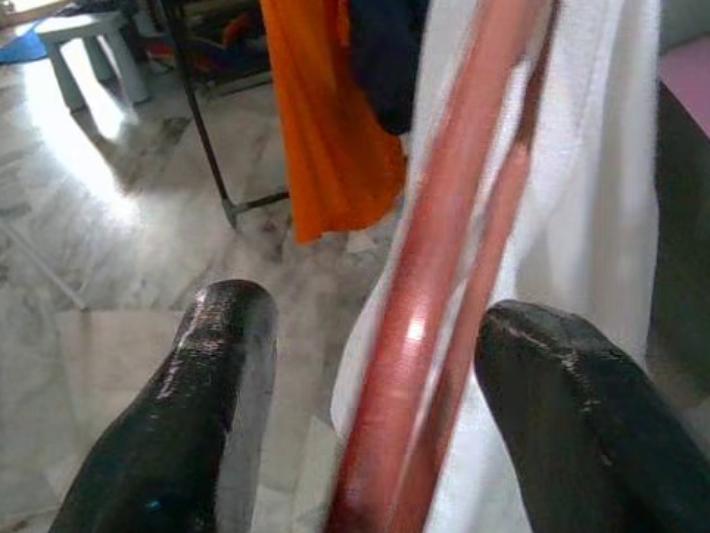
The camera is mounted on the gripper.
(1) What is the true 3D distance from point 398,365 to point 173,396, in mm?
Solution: 42 millimetres
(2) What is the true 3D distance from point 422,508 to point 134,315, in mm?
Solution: 1289 millimetres
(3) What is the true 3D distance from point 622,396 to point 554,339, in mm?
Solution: 16 millimetres
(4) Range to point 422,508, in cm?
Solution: 9.1 centimetres
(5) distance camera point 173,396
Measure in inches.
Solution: 2.5 inches
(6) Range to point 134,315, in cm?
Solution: 128.1 centimetres
